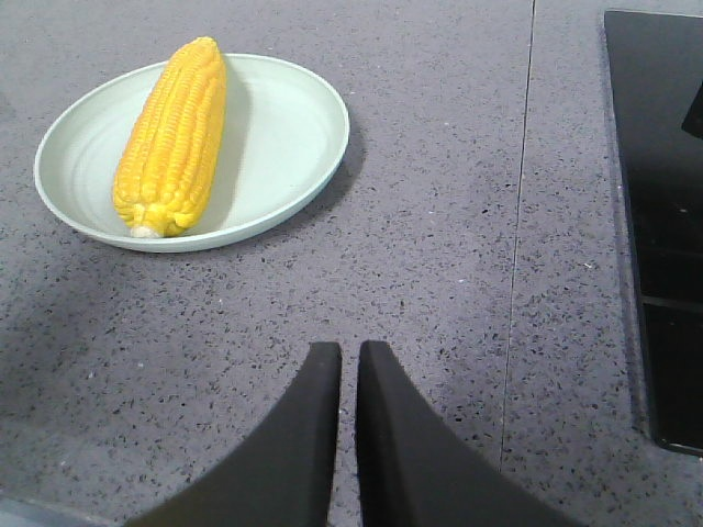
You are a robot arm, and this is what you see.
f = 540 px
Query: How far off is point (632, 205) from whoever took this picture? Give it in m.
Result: Its depth is about 0.316 metres.
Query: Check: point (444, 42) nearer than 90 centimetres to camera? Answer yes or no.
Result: yes
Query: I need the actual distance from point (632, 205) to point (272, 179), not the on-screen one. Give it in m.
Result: It comes to 0.216 metres.
